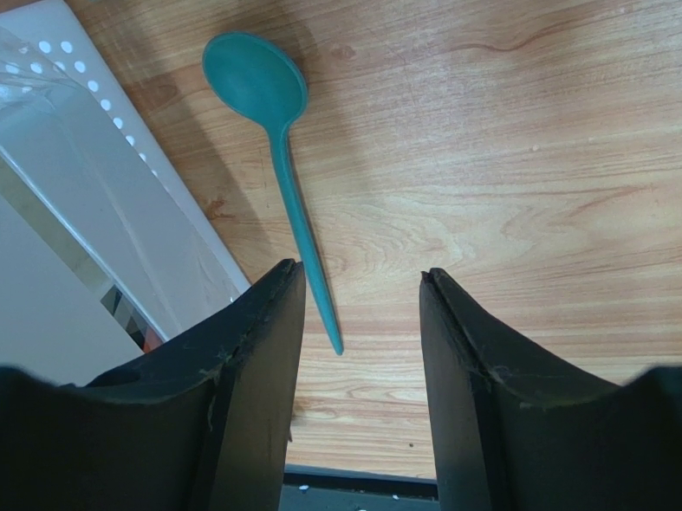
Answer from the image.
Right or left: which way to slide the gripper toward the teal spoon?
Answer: Left
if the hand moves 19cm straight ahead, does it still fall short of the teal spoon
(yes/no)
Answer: No
